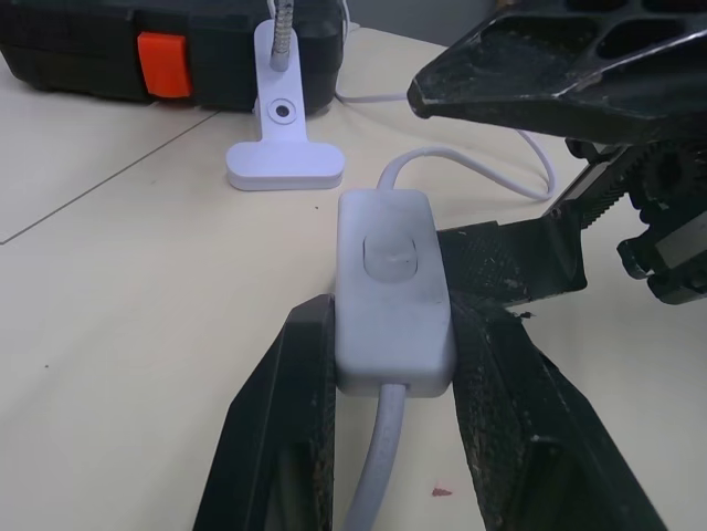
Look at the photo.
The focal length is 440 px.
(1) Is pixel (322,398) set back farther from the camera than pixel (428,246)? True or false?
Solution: False
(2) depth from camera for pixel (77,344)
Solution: 0.177 m
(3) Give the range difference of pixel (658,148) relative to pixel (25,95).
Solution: -0.195 m
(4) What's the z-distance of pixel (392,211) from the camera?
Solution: 0.109 m
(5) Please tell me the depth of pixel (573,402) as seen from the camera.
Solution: 0.063 m
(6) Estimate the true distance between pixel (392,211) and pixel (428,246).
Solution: 0.015 m
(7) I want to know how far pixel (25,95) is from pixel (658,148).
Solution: 0.381 m
